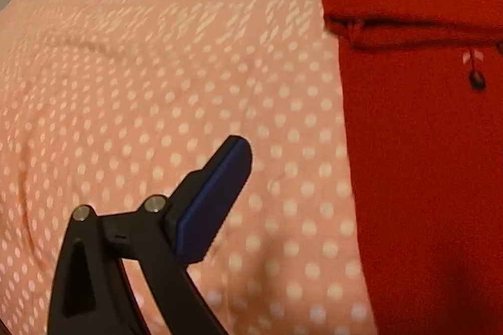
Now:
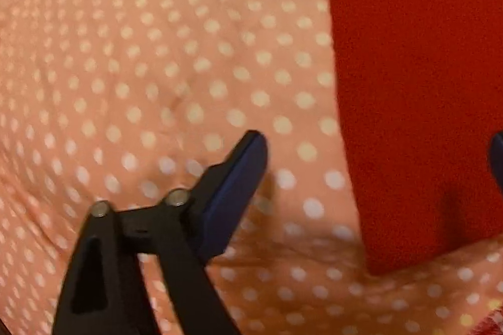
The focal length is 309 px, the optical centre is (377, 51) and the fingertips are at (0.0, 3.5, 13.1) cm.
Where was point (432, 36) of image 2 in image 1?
[447, 177]
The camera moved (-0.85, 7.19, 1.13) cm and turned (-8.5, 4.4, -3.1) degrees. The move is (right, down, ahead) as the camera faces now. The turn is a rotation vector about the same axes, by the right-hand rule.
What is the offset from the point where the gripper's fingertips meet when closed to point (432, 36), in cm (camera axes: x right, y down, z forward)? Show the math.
Same point in image 1: (447, 177)
Lens distortion: too large to triangulate
Estimated depth: about 21.3 cm
Right of the camera = (x - centre x) * depth / focal length = (432 - 377) * 21.3 / 309 = 3.8 cm
Down from the camera = (y - centre y) * depth / focal length = (36 - 51) * 21.3 / 309 = -1.0 cm
From the fingertips = (right, down, depth) - fingertips = (3.8, -1.0, 21.3) - (0.0, 3.5, 13.1) = (3.8, -4.5, 8.2) cm
Between the fingers? no
